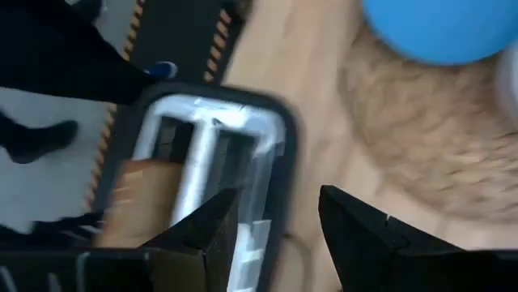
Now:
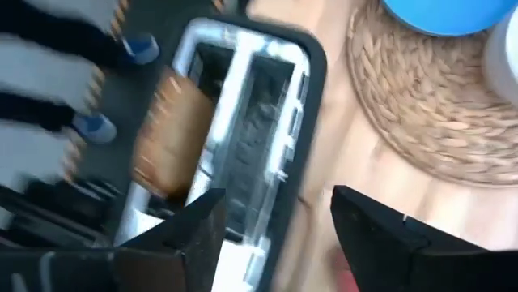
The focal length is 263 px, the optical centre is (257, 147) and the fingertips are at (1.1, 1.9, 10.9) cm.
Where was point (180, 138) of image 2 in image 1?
[149, 216]
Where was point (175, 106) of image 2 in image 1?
[138, 191]
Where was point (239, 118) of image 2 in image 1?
[210, 186]
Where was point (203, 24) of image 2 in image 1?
[167, 100]
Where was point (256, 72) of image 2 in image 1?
[228, 139]
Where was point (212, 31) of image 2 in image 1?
[176, 106]
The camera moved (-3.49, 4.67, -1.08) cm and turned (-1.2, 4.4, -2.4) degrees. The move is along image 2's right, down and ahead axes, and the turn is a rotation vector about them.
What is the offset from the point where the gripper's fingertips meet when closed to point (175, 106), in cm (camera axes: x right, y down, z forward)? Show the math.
In image 1: (138, 191)
Lens distortion: small
With the camera's turn undone = (138, 191) rotated by (1.2, -4.4, 2.4) degrees = (111, 181)
Disparity in y = 181 - 106 = 75 px
Pixels from centre = 181 - 147 = 34 px
Depth = (focal length * move down - pixels from centre * move ahead) / disparity = (263 * 4.67 - 34 * (-1.08)) / 75 = (1228.21 - (-36.72)) / 75 = 1264.93 / 75 = 16.9 cm
Right of the camera = (x - centre x) * depth / focal length = (175 - 257) * 16.9 / 263 = -5.3 cm
Down from the camera = (y - centre y) * depth / focal length = (106 - 147) * 16.9 / 263 = -2.6 cm
Offset = (right, down, depth) - fingertips = (-5.3, -2.6, 16.9) - (1.1, 1.9, 10.9) = (-6.4, -4.5, 6.0) cm
Between the fingers? no
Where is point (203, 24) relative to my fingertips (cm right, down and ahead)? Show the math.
In image 1: (167, 100)
Lens distortion: small
With the camera's turn undone = (167, 100) rotated by (1.2, -4.4, 2.4) degrees = (146, 89)
Disparity in y = 89 - 24 = 65 px
Pixels from centre = 89 - 147 = -58 px
Depth = (focal length * move down - pixels from centre * move ahead) / disparity = (263 * 4.67 - (-58) * (-1.08)) / 65 = (1228.21 - 62.64) / 65 = 1165.57 / 65 = 17.9 cm
Right of the camera = (x - centre x) * depth / focal length = (203 - 257) * 17.9 / 263 = -3.7 cm
Down from the camera = (y - centre y) * depth / focal length = (24 - 147) * 17.9 / 263 = -8.4 cm
Offset = (right, down, depth) - fingertips = (-3.7, -8.4, 17.9) - (1.1, 1.9, 10.9) = (-4.8, -10.3, 7.0) cm
Between the fingers? no
